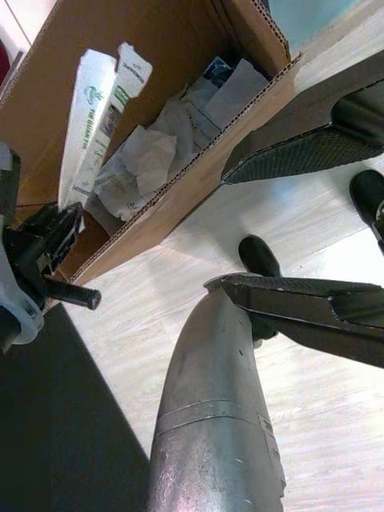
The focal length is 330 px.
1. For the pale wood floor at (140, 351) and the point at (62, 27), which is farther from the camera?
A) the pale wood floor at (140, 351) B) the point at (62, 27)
A
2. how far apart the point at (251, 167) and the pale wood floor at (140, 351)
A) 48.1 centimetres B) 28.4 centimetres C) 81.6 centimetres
C
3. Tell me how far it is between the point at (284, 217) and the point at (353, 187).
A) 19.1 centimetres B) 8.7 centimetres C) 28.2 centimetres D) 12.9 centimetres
D
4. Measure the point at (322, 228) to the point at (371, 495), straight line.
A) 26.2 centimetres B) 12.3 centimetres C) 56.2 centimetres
C
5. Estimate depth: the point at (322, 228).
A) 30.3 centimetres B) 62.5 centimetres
B
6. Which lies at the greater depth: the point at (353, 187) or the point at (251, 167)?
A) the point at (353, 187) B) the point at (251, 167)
A
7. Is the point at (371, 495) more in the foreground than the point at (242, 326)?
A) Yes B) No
B
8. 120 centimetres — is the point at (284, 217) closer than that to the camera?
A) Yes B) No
A
